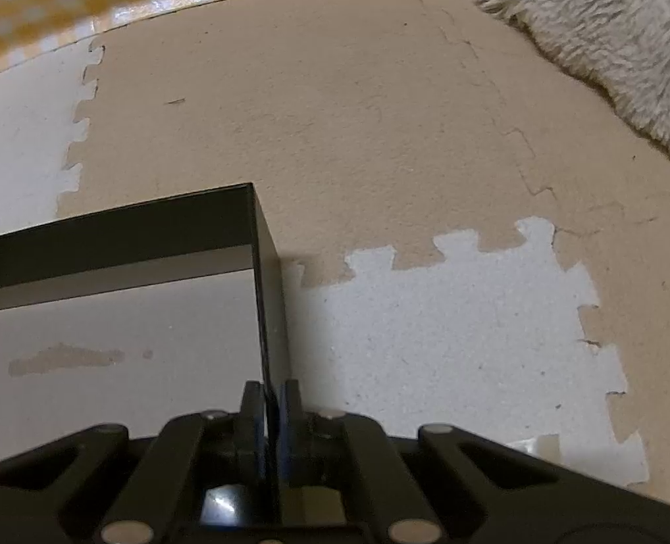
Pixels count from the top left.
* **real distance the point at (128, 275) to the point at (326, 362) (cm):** 11.2
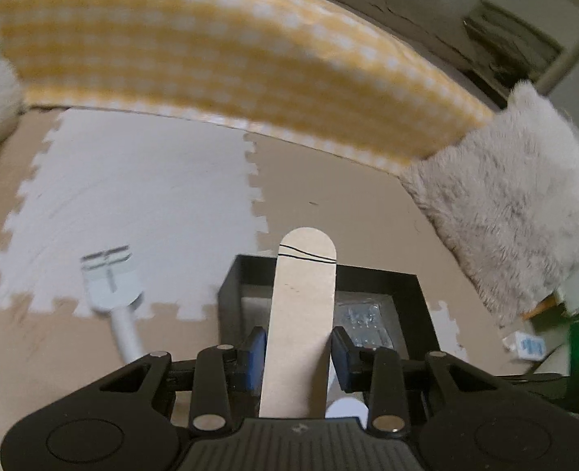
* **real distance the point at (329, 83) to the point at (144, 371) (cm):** 40.5
